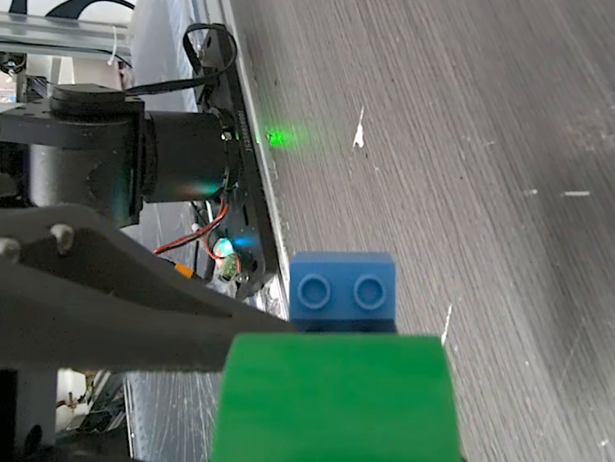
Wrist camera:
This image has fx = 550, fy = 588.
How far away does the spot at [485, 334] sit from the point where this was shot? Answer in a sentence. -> That's 0.215 m.
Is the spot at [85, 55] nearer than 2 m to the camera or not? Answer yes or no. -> yes
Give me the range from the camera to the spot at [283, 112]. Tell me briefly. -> 0.358 m from the camera.
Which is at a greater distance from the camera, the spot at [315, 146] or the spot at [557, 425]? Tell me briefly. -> Looks like the spot at [315, 146].
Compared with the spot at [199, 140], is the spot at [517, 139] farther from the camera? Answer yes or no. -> no
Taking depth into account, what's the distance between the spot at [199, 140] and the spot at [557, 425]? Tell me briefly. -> roughly 0.291 m
